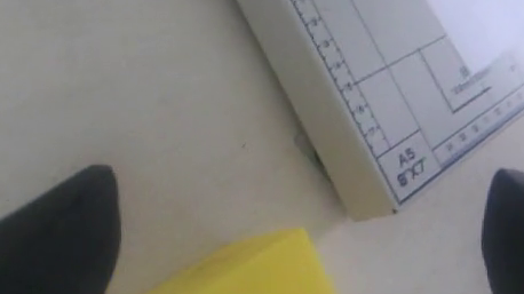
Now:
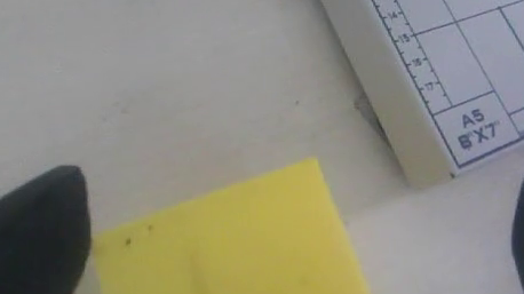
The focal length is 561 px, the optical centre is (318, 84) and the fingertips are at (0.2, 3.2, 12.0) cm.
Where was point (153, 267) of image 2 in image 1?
out of view
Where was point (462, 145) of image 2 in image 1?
[401, 183]
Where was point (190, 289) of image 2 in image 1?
out of view
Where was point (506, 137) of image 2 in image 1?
[431, 171]
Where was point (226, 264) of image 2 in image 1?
out of view
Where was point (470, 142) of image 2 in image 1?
[406, 179]
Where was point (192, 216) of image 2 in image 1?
out of view
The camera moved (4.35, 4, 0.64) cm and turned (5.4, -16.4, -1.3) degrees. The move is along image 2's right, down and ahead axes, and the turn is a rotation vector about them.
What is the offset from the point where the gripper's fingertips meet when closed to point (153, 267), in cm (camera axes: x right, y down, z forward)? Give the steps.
Same point in image 1: out of view, so can't triangulate
Depth by eye ~ 13.5 cm
Right of the camera = (x - centre x) * depth / focal length = (153 - 318) * 13.5 / 561 = -4.0 cm
Down from the camera = (y - centre y) * depth / focal length = (267 - 84) * 13.5 / 561 = 4.4 cm
Offset = (right, down, depth) - fingertips = (-4.0, 4.4, 13.5) - (0.2, 3.2, 12.0) = (-4.2, 1.2, 1.5) cm
Would the fingertips close on that exact spot? maybe
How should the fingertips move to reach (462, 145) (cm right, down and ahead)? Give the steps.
Same point in image 1: (401, 183)
Lens distortion: small
Corrected for the turn = (401, 183) rotated by (-5.4, 16.4, 1.3) degrees = (578, 255)
Parallax in x = 578 - 462 = 116 px
Pixels from centre = 578 - 318 = 260 px
Depth = (focal length * move right - pixels from centre * move ahead) / parallax = (561 * 4.35 - 260 * 0.64) / 116 = (2440.35 - 166.4) / 116 = 2273.95 / 116 = 19.6 cm
Right of the camera = (x - centre x) * depth / focal length = (462 - 318) * 19.6 / 561 = 5.0 cm
Down from the camera = (y - centre y) * depth / focal length = (145 - 84) * 19.6 / 561 = 2.1 cm
Offset = (right, down, depth) - fingertips = (5.0, 2.1, 19.6) - (0.2, 3.2, 12.0) = (4.8, -1.1, 7.6) cm
Would the fingertips close on that exact spot? no
